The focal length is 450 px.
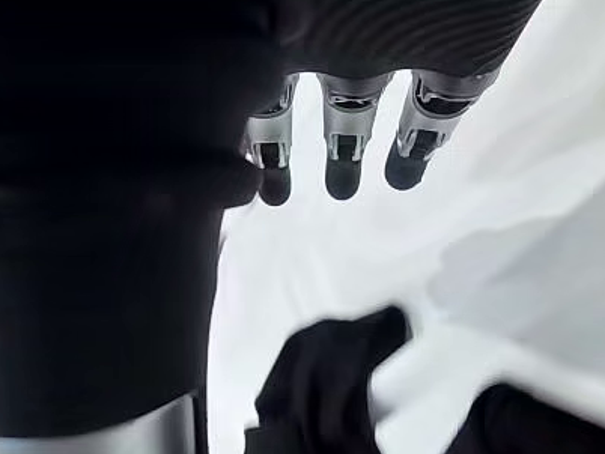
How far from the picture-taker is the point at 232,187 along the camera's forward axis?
0.210ft

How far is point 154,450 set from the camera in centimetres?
6.1

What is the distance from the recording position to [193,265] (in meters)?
0.06

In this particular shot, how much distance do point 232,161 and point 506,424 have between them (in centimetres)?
11.3

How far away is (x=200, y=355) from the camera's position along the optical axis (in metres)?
0.07

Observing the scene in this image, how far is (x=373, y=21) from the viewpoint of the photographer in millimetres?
74

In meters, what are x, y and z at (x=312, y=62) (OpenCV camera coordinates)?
(0.002, -0.029, 0.085)

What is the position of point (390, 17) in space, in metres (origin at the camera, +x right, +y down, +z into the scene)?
(0.013, -0.031, 0.074)

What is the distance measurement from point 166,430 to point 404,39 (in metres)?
0.07

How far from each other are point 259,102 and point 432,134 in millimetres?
90

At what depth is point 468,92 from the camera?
0.12 meters

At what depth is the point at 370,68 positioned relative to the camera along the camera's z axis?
8.9 cm

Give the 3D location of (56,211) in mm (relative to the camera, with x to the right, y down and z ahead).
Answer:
(-26, -2, 47)

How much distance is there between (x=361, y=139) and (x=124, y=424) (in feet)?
0.41

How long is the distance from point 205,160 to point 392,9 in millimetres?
38

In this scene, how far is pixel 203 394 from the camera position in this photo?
0.07 meters

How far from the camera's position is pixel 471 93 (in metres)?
0.12

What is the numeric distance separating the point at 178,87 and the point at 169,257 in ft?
0.07
